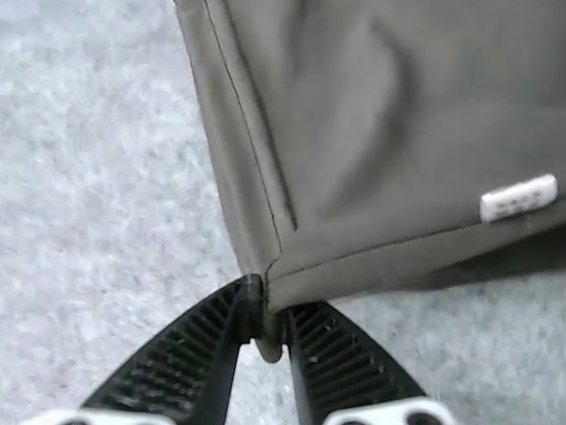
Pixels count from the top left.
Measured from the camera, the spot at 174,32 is 16.8 cm away.
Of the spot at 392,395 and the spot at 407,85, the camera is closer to the spot at 392,395.
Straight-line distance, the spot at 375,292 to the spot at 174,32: 12.4 cm.
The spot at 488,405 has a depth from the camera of 15.3 cm.
